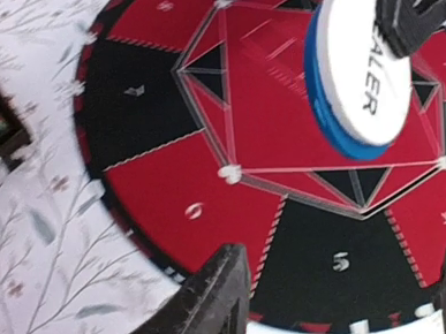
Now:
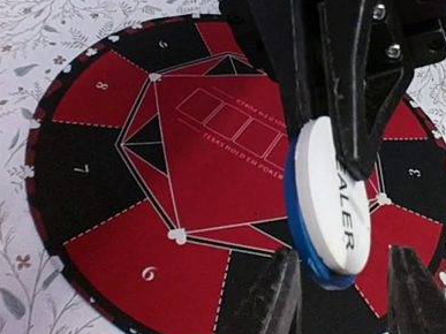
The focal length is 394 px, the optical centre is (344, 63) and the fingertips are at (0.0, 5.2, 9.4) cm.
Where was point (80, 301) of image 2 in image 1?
[116, 232]
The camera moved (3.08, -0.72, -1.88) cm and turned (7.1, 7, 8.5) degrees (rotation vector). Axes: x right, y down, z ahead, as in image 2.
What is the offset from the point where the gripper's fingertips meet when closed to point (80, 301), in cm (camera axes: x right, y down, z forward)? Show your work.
In image 1: (116, 232)
Lens distortion: too large to triangulate
Depth by eye ≈ 20.6 cm
Right of the camera ≈ -19.4 cm
Down from the camera ≈ 17.4 cm
From the fingertips = (right, down, depth) − fingertips = (-19.4, 17.4, 20.6) − (0.0, 5.2, 9.4) = (-19.4, 12.2, 11.2) cm
Between the fingers? no
